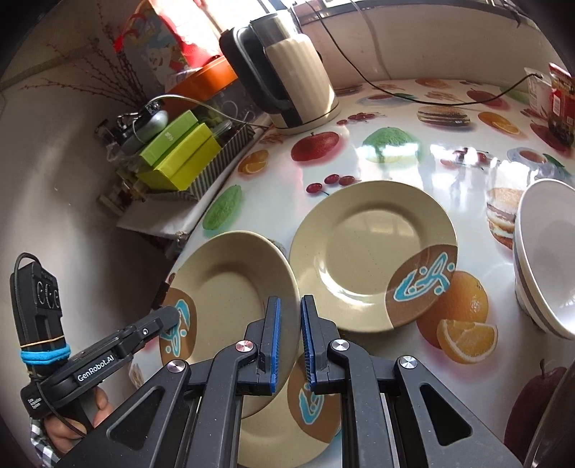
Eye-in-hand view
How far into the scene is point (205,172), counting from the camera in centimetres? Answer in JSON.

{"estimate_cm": 40.5}

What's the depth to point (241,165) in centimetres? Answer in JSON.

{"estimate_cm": 39.8}

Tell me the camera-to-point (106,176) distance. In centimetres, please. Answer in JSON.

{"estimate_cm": 69.5}

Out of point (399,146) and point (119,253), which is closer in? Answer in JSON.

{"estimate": "point (399,146)"}

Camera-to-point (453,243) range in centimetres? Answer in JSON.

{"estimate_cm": 13.5}

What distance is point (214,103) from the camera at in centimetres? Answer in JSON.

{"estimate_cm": 44.6}

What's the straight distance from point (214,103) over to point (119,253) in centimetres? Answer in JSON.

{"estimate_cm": 80.1}

